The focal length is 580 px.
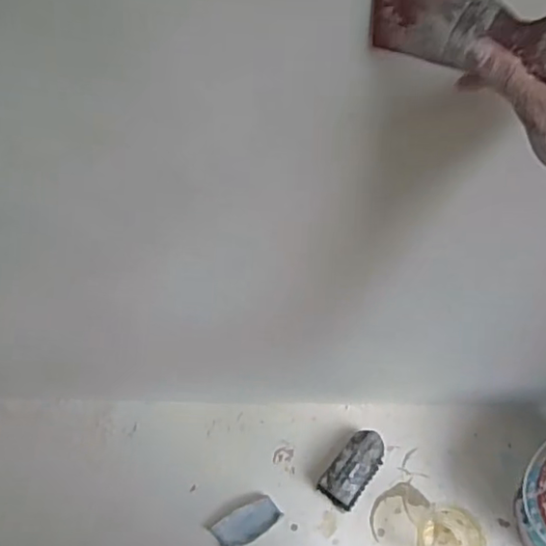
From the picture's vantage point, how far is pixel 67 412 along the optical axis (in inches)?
39.21

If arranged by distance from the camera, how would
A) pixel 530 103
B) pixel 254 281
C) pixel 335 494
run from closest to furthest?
1. pixel 530 103
2. pixel 335 494
3. pixel 254 281

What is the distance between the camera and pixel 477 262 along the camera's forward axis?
0.942m

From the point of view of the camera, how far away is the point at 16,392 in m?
0.986

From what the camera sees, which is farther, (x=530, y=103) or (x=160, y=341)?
(x=160, y=341)

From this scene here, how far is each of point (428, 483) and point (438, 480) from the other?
0.053 ft

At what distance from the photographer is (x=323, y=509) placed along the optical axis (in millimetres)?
898

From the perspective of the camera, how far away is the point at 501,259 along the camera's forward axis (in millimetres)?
940

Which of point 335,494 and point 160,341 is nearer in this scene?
point 335,494

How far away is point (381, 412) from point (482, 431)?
0.537ft

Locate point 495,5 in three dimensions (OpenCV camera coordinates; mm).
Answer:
(134, -162, 355)

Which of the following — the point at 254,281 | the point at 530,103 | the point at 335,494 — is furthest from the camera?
the point at 254,281

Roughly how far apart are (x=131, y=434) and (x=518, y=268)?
2.286 feet

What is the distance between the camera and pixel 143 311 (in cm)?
100.0

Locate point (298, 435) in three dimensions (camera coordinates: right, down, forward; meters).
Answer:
(0.042, 0.271, 0.966)

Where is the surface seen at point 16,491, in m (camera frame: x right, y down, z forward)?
(-0.426, 0.363, 0.955)

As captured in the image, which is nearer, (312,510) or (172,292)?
(312,510)

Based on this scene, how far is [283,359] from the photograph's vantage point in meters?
0.991

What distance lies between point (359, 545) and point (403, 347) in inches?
12.27

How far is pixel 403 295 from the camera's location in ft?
3.144

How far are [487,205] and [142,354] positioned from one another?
62.4 cm

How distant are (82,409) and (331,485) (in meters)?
0.444

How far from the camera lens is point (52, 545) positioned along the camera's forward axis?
926 mm
